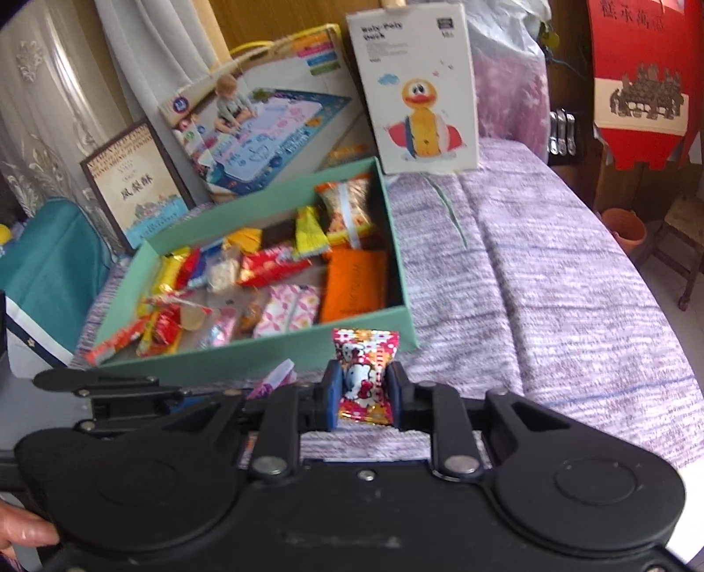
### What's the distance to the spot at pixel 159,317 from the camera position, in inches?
11.8

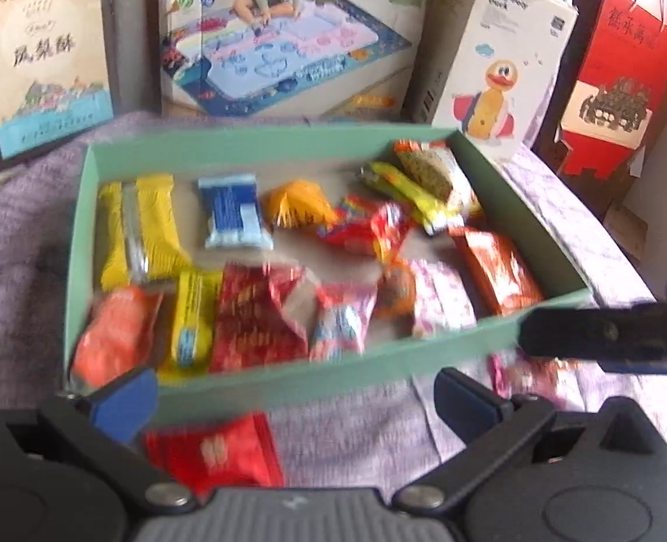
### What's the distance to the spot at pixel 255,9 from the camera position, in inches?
15.5

